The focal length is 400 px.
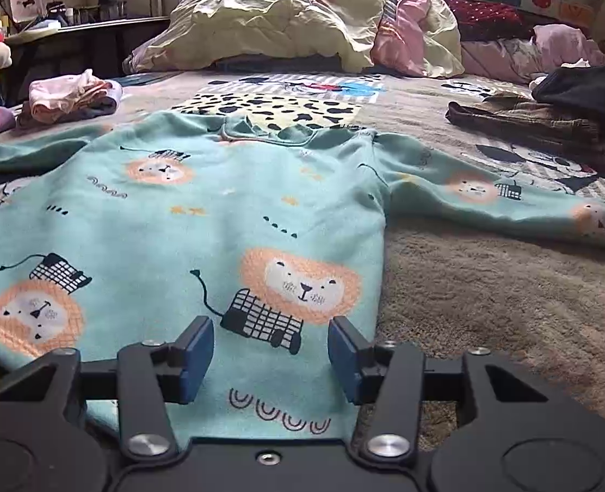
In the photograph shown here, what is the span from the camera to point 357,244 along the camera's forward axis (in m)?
0.232

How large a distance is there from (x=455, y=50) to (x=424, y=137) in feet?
3.177

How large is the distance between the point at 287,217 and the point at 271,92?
1.615ft

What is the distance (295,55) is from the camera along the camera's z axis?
1.020m

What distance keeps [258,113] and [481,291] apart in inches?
16.72

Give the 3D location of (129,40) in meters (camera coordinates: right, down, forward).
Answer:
(-0.949, -1.151, 1.913)

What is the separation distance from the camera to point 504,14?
3.911 feet

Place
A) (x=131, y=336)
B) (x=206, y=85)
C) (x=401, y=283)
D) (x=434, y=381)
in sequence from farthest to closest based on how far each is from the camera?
1. (x=206, y=85)
2. (x=401, y=283)
3. (x=131, y=336)
4. (x=434, y=381)

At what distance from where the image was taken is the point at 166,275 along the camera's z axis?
21.2 centimetres

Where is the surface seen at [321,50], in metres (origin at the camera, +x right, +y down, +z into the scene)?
(0.057, -0.520, 0.999)

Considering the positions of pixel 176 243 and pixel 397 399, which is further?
pixel 176 243

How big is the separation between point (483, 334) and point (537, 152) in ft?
1.262

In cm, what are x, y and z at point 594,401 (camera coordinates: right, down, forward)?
(13.4, 7.1, 13.9)

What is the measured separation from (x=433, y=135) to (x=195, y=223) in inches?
13.65

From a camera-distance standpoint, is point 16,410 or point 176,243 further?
point 176,243

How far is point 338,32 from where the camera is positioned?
959 mm

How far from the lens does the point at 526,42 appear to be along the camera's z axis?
1.157m

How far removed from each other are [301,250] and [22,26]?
2.104 meters

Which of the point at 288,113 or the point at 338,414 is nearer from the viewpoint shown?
the point at 338,414

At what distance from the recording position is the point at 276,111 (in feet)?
1.848

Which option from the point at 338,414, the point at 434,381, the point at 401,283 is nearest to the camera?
the point at 434,381

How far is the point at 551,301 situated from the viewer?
0.198 meters

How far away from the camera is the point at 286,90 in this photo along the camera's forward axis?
2.321ft
